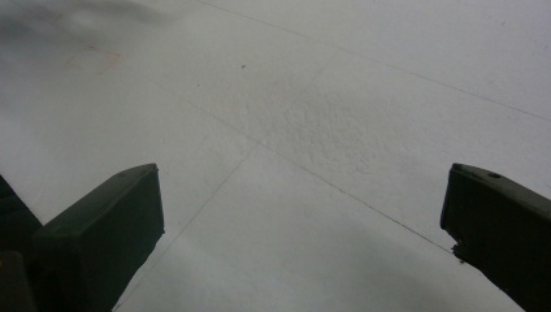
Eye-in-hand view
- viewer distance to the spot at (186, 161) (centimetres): 16.8
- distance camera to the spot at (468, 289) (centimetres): 11.7
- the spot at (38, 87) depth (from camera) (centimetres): 22.3
